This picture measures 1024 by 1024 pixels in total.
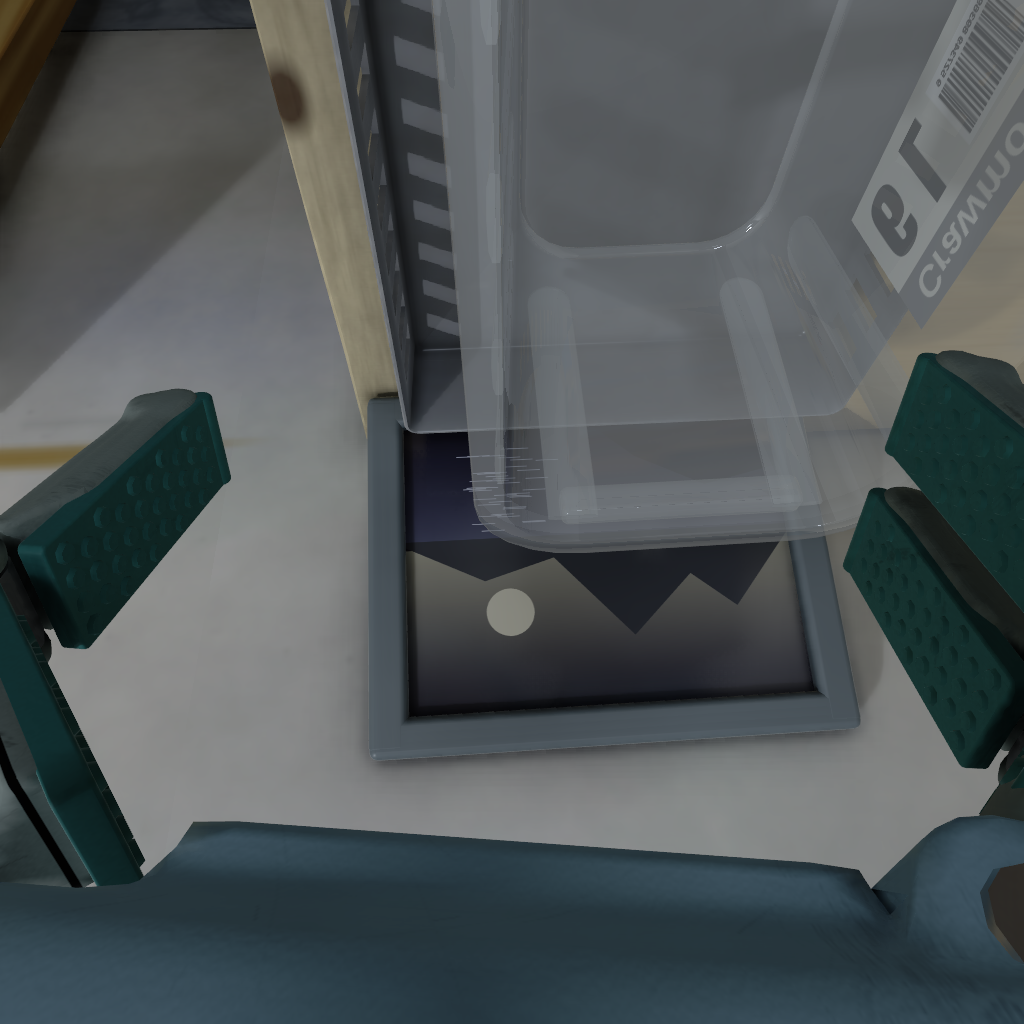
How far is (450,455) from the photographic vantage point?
459 millimetres

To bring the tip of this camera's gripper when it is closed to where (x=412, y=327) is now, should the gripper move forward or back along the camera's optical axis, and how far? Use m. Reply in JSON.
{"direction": "forward", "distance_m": 0.279}

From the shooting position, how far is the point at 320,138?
0.317m

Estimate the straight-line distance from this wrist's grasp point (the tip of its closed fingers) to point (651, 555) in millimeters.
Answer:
327

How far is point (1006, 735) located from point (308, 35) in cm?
32.5

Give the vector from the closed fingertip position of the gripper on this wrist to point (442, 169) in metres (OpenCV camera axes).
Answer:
(-0.038, -0.149, 0.199)

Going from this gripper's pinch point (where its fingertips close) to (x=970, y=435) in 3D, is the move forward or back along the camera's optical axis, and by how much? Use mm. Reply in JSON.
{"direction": "back", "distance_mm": 29}

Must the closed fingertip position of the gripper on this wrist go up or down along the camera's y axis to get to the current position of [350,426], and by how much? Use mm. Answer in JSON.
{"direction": "up", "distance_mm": 54}

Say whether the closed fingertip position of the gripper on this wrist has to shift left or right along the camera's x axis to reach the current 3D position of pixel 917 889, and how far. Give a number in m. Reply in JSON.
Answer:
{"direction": "right", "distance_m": 0.018}

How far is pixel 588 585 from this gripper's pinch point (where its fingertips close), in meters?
0.316

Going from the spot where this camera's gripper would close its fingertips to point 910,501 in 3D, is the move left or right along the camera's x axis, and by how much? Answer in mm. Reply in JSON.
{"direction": "right", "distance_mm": 64}

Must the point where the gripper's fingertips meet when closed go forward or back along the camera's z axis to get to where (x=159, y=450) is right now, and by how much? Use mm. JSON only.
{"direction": "back", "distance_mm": 18}

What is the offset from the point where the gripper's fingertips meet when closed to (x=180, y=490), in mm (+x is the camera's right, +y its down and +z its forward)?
(-62, 8, -11)

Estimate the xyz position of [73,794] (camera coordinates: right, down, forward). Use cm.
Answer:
(-3.8, 2.4, 6.0)

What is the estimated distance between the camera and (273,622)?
45.6cm

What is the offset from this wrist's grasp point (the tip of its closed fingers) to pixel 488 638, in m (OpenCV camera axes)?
(-0.020, 0.088, 0.297)

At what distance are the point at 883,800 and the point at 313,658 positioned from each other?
0.351 metres

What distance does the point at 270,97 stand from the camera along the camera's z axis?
2.524 feet

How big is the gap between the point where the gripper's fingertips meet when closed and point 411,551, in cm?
32.0

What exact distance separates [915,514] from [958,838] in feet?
0.294
